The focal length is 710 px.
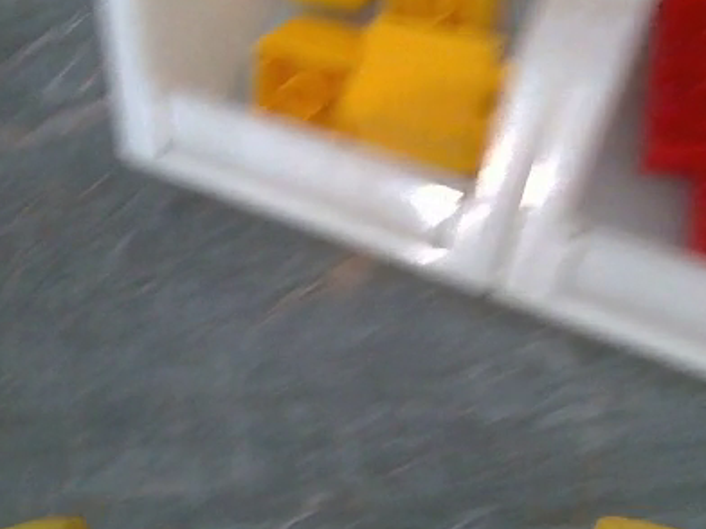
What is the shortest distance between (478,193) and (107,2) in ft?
0.365

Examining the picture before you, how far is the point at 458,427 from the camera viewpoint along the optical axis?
21.1 cm

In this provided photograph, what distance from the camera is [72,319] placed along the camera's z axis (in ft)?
0.795

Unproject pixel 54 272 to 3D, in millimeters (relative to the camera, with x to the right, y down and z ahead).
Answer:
(-106, 3, 248)

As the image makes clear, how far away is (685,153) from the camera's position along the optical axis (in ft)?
0.630

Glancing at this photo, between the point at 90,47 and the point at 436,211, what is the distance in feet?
0.533

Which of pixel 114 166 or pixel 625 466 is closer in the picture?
pixel 625 466

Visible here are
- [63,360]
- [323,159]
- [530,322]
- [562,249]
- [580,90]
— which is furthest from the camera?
[63,360]

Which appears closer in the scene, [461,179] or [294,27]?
[461,179]

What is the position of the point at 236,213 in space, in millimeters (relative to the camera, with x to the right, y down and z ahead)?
(-40, -17, 240)

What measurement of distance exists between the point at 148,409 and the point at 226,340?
34 millimetres

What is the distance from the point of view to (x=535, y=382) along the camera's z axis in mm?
210

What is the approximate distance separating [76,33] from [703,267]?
0.764 feet

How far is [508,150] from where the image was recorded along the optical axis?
0.161m

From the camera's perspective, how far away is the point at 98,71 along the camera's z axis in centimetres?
26.4

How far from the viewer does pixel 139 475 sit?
8.88 inches

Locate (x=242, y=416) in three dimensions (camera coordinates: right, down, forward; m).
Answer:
(-0.036, 0.049, 0.224)

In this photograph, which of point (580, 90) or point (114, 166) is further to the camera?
point (114, 166)

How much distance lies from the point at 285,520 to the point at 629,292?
121mm

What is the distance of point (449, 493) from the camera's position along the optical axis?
20.7 cm

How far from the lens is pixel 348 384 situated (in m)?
0.220

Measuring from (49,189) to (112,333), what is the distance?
2.42 inches

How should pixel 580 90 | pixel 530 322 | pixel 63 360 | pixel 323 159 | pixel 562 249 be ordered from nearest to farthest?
pixel 580 90 → pixel 562 249 → pixel 323 159 → pixel 530 322 → pixel 63 360
